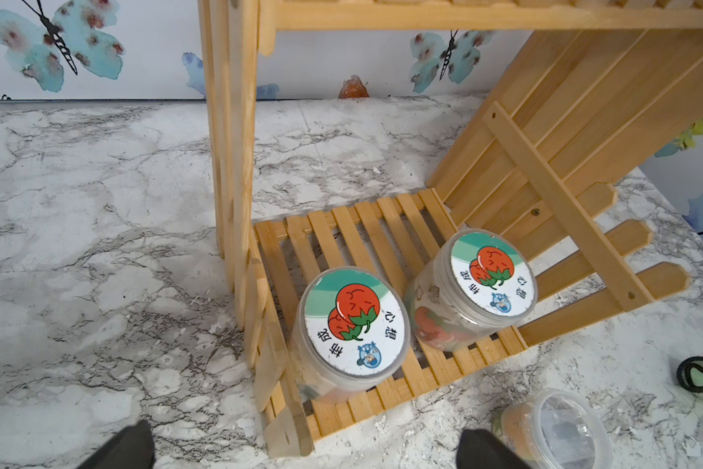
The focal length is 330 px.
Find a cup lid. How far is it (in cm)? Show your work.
Position in the image: (353, 315)
Edges: (334, 269), (375, 376)
Apparent size = sqrt((375 - 334)^2 + (376 - 269)^2) = 115 px
True size: about 7.7 cm
Depth = focal length * true size / apparent size = 330 * 7.7 / 115 = 22.1 cm
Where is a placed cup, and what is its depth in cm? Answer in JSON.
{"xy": [553, 431], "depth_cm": 27.8}
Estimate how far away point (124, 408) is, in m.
0.277
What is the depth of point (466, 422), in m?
0.326
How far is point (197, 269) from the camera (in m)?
0.346
